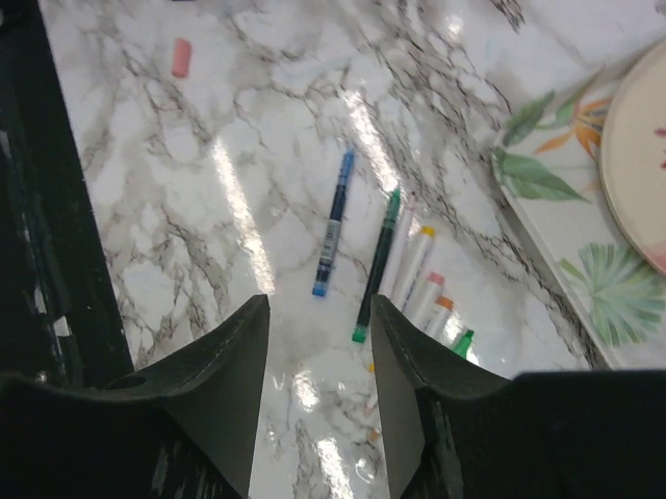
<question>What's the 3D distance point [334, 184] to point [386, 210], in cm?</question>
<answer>~4.6 centimeters.</answer>
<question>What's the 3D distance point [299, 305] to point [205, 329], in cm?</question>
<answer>~7.7 centimeters.</answer>
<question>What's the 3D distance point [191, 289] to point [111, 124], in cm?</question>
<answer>~16.6 centimeters.</answer>
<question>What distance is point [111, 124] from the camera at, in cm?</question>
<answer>~35.4 centimeters.</answer>
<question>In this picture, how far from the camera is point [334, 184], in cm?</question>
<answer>~31.8 centimeters.</answer>
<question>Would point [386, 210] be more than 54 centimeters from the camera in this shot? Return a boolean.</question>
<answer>False</answer>
